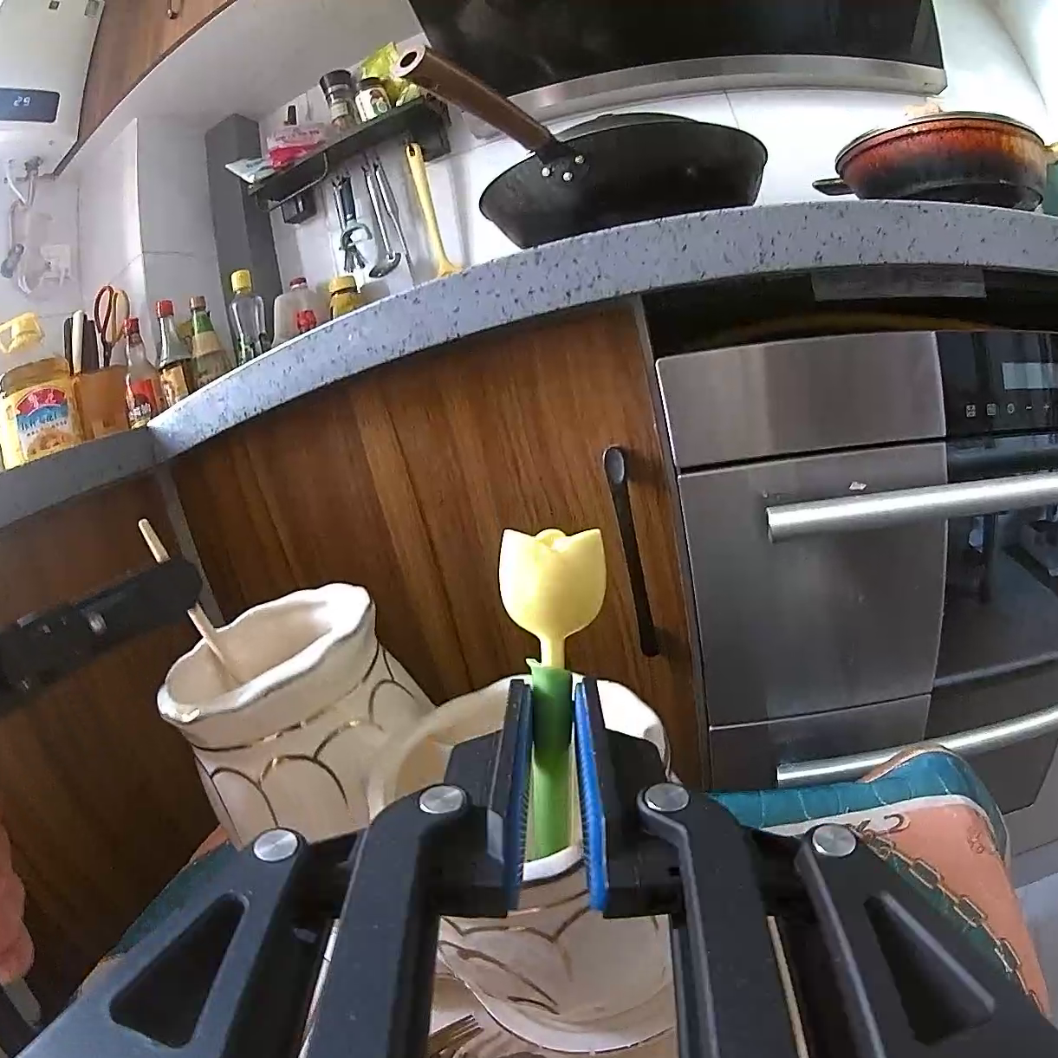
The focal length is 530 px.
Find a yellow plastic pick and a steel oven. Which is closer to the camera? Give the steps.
Yellow plastic pick: at (552, 576), depth: about 13.1 cm
Steel oven: at (946, 537), depth: about 30.8 cm
Compare the depths: 13.1 < 30.8
Closer: yellow plastic pick
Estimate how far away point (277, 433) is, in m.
0.396
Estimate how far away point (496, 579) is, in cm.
40.1
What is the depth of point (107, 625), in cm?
11.4
